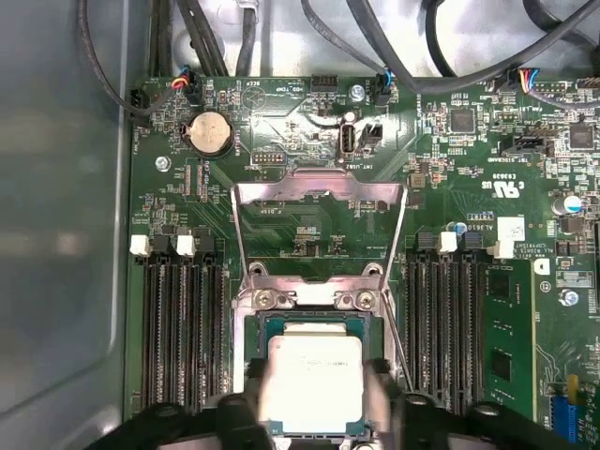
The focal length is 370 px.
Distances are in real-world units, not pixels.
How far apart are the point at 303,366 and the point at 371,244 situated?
6.4 centimetres

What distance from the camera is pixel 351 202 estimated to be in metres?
0.18

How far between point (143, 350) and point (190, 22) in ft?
0.55

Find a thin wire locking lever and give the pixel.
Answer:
[397,339]

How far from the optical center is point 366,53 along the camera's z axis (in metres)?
0.20

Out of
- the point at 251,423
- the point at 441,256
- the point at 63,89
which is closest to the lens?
the point at 251,423

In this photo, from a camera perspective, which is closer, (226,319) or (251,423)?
(251,423)

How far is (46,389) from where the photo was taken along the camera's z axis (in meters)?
0.13

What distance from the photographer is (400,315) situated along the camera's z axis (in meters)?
0.17

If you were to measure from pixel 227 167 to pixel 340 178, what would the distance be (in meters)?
0.06

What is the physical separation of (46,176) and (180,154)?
2.58 inches

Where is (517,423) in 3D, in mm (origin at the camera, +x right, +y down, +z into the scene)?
(58, 51, 97)

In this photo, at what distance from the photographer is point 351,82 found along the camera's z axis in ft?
0.60

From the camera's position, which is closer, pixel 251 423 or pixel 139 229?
pixel 251 423

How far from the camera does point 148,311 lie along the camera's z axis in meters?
0.17

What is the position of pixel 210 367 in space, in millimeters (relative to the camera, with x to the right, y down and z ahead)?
(-41, 65, 174)

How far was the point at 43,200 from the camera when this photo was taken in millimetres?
124

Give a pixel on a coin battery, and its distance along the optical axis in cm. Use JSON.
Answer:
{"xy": [209, 132], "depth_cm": 17.6}

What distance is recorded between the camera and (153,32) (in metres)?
0.20

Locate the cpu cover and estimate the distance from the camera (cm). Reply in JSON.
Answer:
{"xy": [302, 187], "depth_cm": 17.9}
